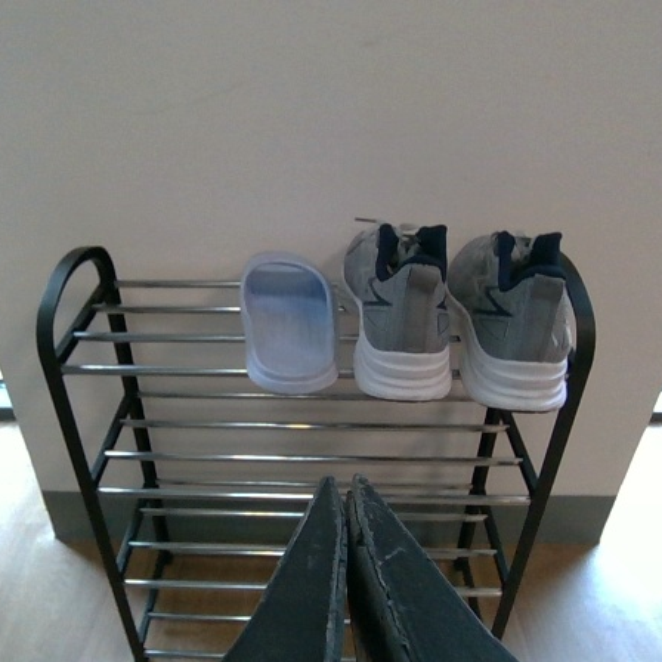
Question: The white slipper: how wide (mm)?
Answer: 86 mm

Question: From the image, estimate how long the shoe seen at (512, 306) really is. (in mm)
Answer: 153 mm

